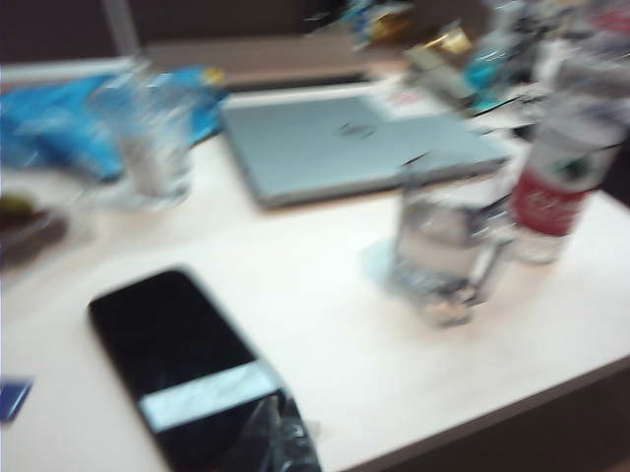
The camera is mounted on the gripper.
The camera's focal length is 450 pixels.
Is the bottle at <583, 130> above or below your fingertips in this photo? Above
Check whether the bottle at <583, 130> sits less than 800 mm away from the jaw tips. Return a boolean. True
